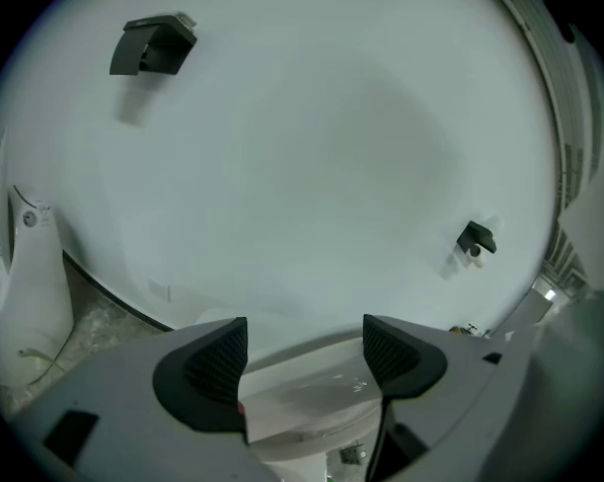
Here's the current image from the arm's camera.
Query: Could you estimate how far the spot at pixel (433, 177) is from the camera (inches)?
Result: It's about 12.3 inches away.
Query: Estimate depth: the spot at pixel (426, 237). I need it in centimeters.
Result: Close to 39.4 centimeters.
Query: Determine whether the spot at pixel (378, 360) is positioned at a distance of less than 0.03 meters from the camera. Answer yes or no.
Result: No
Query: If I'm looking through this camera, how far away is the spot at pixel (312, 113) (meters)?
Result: Around 0.251 meters.
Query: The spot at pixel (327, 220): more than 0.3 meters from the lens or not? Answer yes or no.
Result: Yes
